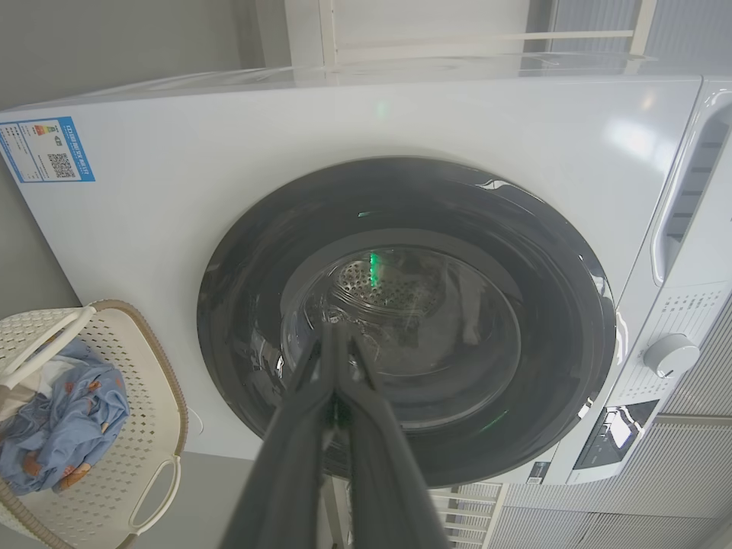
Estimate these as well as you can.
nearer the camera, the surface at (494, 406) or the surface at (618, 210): The surface at (618, 210).
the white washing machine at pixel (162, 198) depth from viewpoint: 36.7 cm.
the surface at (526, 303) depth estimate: 40.9 cm.
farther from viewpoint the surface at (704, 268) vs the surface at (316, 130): The surface at (704, 268).
